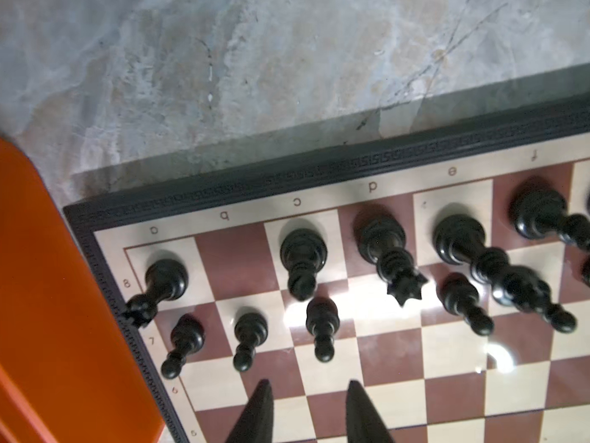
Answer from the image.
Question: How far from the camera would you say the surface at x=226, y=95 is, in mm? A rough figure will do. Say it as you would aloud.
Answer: One hundred twenty-one millimetres

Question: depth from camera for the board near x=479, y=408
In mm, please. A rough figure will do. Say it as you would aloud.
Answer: One hundred forty-seven millimetres

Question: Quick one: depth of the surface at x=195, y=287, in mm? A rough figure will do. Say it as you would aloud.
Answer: One hundred thirty-two millimetres

